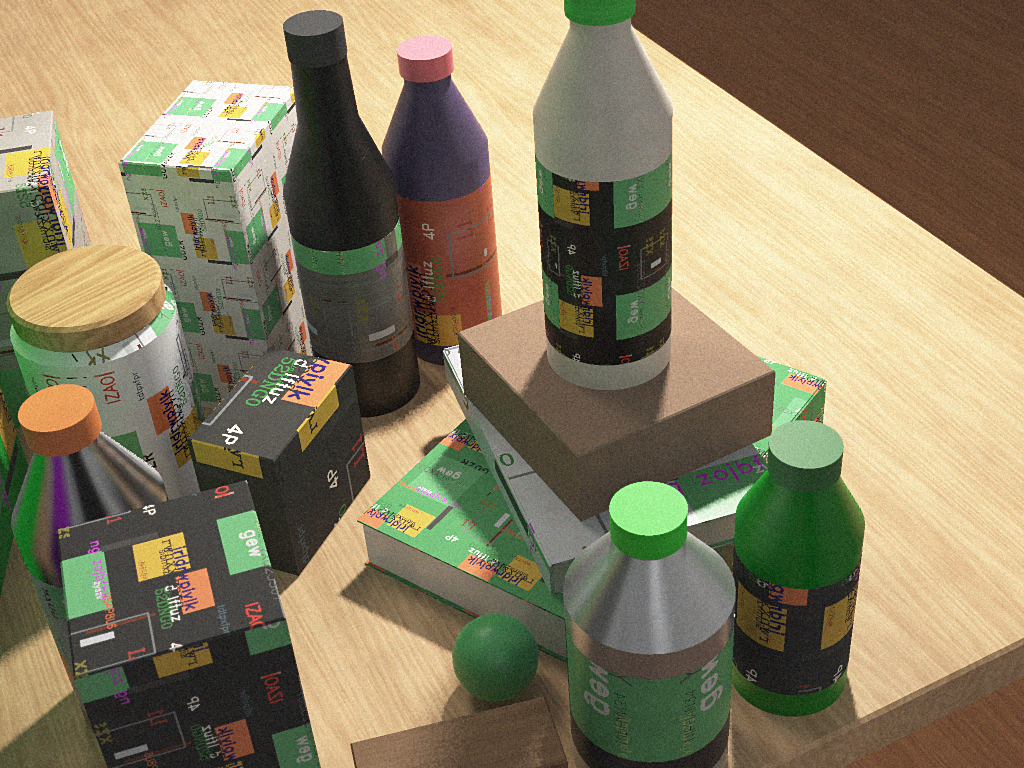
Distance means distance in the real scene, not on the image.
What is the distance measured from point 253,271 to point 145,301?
97 mm

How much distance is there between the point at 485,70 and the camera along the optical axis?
1179 mm

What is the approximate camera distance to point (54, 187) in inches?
30.82

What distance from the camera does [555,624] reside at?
676mm

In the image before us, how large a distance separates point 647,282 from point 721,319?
23.8cm

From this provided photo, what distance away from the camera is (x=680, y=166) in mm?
1040

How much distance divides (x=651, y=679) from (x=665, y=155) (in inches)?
8.92

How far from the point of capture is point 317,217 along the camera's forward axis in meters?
0.756

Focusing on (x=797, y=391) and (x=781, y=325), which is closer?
(x=797, y=391)

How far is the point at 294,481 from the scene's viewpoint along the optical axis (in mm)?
716

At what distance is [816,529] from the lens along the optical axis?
0.590 m

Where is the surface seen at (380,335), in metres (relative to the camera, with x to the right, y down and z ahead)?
(-0.073, -0.027, 0.807)

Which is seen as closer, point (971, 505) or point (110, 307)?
point (110, 307)

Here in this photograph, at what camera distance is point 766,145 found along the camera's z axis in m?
1.055

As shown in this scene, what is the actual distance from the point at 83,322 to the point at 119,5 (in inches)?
29.11

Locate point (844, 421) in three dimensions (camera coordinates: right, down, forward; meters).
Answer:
(0.186, 0.021, 0.810)

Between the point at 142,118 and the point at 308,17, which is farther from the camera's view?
the point at 142,118
